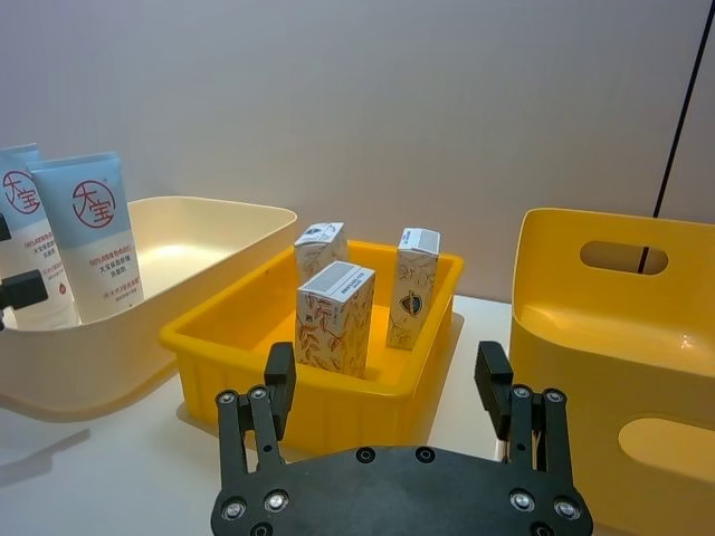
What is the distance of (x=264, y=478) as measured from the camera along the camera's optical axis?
0.113 m

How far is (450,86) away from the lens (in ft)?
1.493

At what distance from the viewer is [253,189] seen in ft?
1.933

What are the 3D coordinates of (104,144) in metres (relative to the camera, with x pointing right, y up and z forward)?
(-0.384, 0.186, 0.656)

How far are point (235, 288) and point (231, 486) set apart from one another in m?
0.270

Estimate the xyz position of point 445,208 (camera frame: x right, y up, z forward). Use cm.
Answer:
(9.8, 6.9, 50.3)

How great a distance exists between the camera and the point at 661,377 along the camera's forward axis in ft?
0.627

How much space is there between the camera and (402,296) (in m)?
0.387

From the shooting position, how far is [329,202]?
55.4cm

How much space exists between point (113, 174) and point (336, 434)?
0.280 metres

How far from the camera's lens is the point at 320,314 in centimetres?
28.9

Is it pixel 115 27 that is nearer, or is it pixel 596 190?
pixel 596 190

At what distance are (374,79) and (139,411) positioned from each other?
39.4 cm

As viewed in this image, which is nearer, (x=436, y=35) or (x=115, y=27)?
(x=436, y=35)

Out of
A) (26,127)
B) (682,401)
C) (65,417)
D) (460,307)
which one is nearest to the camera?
(682,401)

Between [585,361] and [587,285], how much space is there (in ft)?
0.974

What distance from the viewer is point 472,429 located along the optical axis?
0.326 meters

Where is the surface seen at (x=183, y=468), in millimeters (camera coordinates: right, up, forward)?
(-114, -130, 283)

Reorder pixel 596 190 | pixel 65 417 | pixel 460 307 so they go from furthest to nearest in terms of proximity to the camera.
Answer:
pixel 460 307
pixel 596 190
pixel 65 417

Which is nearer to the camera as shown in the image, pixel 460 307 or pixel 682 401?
pixel 682 401

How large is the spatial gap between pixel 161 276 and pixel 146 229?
95 millimetres

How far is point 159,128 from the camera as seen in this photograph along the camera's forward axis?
1.996ft

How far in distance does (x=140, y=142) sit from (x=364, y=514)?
0.661 metres
